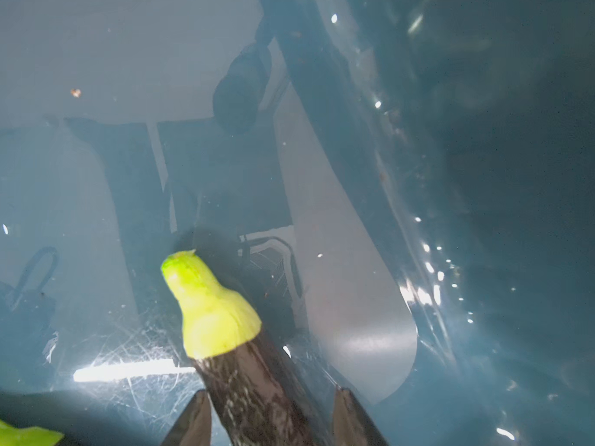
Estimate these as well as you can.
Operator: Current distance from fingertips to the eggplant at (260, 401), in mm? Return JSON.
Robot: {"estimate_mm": 6}
